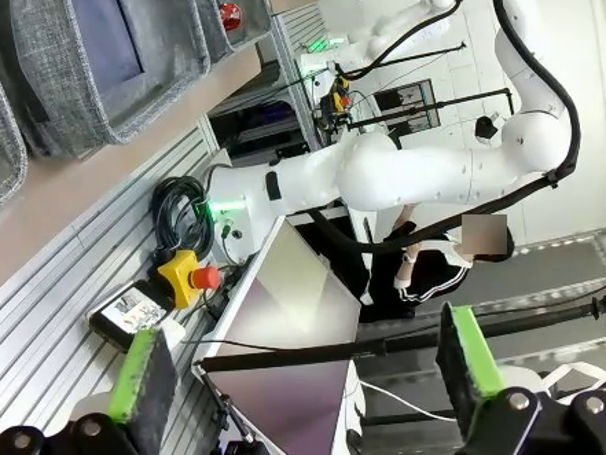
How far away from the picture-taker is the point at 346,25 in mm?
3077

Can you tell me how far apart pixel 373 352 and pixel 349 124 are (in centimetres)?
187.9

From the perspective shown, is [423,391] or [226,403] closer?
[226,403]

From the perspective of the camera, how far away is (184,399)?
815 mm

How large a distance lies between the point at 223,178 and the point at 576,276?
324.7 cm

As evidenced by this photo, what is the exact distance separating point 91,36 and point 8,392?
1.401ft

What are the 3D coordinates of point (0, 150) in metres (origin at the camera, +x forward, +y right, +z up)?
(0.327, -0.230, 0.056)

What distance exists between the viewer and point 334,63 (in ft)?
6.379

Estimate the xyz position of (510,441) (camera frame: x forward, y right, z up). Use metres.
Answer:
(0.084, 0.040, -0.042)

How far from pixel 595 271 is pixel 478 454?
3886 mm

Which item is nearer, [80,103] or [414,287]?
[80,103]

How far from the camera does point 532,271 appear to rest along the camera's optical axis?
3560 millimetres

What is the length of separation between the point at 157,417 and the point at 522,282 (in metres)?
3.806

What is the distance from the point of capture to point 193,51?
62.3 cm

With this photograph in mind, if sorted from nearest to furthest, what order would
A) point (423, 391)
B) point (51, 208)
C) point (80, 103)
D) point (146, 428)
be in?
point (146, 428), point (80, 103), point (51, 208), point (423, 391)

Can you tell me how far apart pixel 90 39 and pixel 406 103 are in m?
2.371

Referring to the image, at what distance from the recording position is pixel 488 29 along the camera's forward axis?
9.502 ft

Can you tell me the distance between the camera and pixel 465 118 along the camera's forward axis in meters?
3.176

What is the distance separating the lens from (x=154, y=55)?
61.5 cm

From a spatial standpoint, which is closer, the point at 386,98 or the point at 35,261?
the point at 35,261

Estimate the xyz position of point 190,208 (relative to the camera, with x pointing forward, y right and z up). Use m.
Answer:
(0.922, -0.212, 0.035)

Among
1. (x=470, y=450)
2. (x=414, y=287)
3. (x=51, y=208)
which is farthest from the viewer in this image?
(x=414, y=287)

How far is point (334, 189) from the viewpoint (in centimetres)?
95.4
